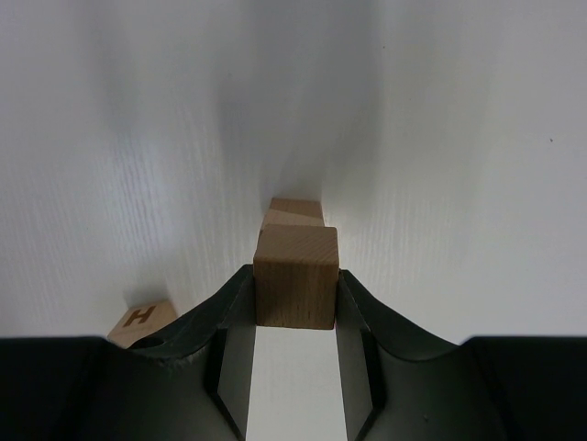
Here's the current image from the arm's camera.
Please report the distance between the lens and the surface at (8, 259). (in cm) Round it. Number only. 22
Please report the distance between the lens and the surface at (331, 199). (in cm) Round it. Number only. 21
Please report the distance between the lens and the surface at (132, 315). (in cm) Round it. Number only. 23
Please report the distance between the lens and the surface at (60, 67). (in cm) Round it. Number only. 19
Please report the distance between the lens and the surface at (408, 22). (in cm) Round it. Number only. 18
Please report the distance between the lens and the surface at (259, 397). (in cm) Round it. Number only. 26
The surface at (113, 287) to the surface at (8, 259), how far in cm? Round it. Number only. 7
